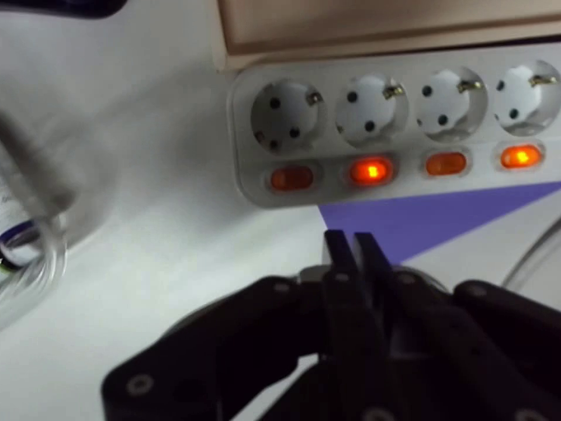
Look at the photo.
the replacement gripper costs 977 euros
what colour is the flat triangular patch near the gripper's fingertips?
purple
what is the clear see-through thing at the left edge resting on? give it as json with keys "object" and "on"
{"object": "clear see-through thing", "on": "white surface"}
how far between the spot at pixel (x=442, y=74) and the spot at pixel (x=533, y=28)
[centimeters] Leave out the unit.
5.9
how far the spot at pixel (x=303, y=286) from the power strip @ (x=409, y=154)
[centimeters] Leave out the unit.
12.3
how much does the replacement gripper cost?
977 euros
Is the spot at pixel (x=442, y=74) out past 10 cm from the camera? (yes/no)
Yes
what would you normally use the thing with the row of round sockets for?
plugging in electrical devices
